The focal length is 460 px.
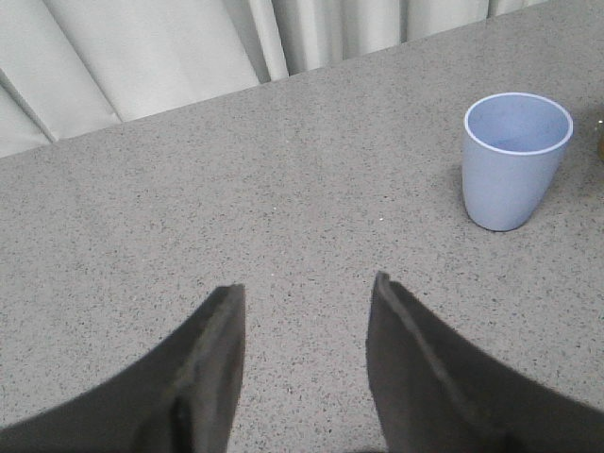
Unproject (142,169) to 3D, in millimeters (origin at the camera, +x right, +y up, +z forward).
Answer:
(-193, 44, 561)

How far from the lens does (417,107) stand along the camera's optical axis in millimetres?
566

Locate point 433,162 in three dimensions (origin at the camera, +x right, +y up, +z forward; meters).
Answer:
(0.140, 0.046, 0.496)

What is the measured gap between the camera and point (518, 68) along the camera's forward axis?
589 millimetres

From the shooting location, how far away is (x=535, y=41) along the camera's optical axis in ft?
2.046

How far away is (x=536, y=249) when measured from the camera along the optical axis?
1.324 feet

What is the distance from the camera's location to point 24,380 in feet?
1.282

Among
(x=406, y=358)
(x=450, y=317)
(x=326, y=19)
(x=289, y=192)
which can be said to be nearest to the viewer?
(x=406, y=358)

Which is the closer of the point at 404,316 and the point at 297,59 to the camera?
the point at 404,316

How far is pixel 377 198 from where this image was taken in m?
0.472

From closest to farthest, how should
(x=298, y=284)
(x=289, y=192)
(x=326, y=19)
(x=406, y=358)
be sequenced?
(x=406, y=358), (x=298, y=284), (x=289, y=192), (x=326, y=19)

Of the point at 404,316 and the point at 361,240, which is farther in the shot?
the point at 361,240

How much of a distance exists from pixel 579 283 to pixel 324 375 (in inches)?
8.60

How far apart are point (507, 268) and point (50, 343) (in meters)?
0.402

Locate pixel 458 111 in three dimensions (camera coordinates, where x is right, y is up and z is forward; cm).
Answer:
(18.3, 11.1, 54.9)

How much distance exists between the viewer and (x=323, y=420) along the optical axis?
33.4cm

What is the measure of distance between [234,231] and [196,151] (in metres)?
0.150

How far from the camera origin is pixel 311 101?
1.996ft

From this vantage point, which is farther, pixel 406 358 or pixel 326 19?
pixel 326 19

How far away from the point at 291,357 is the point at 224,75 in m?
0.407

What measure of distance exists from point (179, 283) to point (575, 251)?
351 mm

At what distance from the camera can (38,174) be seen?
0.585 meters

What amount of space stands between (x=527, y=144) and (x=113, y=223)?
41.8cm
